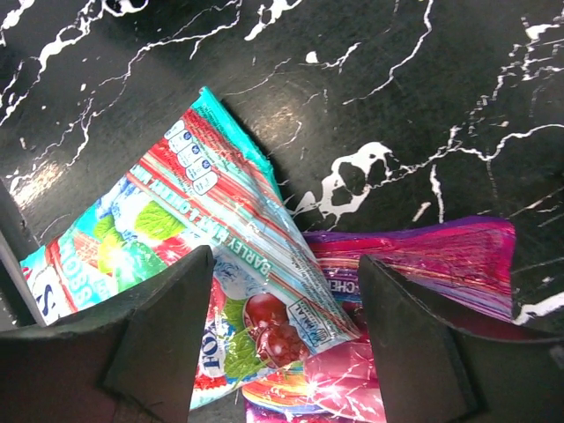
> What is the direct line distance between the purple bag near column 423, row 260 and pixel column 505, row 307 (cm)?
About 3.5 centimeters.
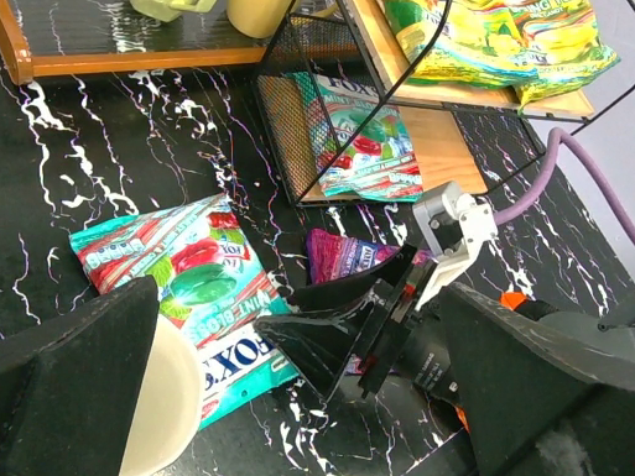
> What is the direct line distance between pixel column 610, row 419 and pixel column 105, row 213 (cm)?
About 37.6 centimeters.
